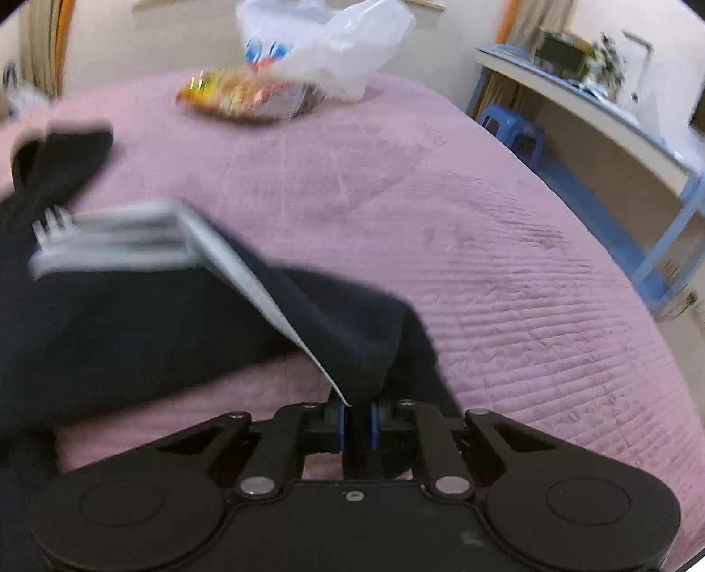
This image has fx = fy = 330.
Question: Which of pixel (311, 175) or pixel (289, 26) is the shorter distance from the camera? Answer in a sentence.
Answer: Of pixel (289, 26) and pixel (311, 175), the one nearer the lens is pixel (311, 175).

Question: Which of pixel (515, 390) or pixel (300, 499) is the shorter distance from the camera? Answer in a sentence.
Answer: Of pixel (300, 499) and pixel (515, 390), the one nearer the lens is pixel (300, 499).

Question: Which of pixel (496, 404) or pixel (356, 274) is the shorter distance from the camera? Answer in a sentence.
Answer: Of pixel (356, 274) and pixel (496, 404), the one nearer the lens is pixel (496, 404).

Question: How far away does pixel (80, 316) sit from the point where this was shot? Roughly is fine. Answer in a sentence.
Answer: Along the camera's viewing axis, pixel (80, 316) is 16 centimeters out.

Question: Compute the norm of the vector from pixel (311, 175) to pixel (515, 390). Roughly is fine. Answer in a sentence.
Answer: Measured in 3D, the distance from pixel (311, 175) to pixel (515, 390) is 30 centimeters.

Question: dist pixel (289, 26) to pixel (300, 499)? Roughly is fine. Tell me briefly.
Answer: Straight-line distance, pixel (289, 26) to pixel (300, 499): 94 centimeters.

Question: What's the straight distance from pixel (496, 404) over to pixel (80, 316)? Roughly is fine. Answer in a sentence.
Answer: A string stretched from pixel (496, 404) to pixel (80, 316) would measure 28 centimeters.

